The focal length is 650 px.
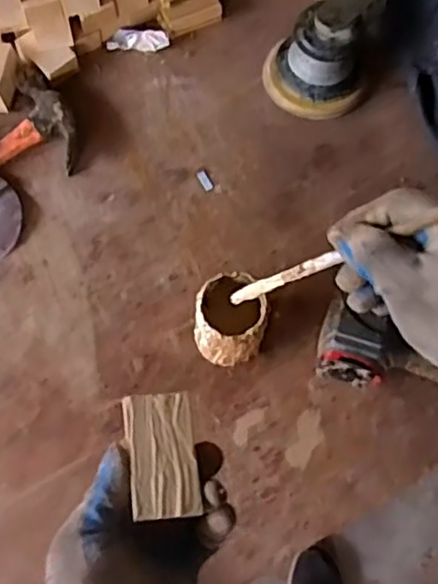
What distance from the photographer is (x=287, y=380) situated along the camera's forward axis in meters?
0.65

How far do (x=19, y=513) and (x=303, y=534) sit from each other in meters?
0.26

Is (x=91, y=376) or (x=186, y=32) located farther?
(x=186, y=32)

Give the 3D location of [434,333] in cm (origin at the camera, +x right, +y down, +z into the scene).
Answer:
(12.1, 2.3, 38.3)

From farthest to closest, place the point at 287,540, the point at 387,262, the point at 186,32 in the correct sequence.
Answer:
the point at 186,32
the point at 287,540
the point at 387,262

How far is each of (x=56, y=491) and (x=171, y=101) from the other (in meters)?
0.44

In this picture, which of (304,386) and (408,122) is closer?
(304,386)

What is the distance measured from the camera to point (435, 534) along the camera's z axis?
139.1 cm

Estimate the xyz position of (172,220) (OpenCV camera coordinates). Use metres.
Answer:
(-0.051, -0.077, 0.702)

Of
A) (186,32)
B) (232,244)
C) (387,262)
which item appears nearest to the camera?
(387,262)

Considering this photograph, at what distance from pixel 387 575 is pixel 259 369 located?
2.801 feet

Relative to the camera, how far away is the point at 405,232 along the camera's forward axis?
0.41m

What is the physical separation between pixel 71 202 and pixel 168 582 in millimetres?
420

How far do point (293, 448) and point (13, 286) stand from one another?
1.069 ft

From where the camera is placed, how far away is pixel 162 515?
415 mm

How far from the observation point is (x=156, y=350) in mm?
654

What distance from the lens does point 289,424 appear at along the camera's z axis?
0.64m

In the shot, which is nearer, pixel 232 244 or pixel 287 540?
pixel 287 540

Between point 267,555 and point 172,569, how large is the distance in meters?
0.19

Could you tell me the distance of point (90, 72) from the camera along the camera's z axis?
2.458ft

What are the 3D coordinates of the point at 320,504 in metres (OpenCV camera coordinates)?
(0.094, 0.199, 0.616)

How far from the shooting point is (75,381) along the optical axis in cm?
63.6

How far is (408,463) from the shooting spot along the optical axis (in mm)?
634
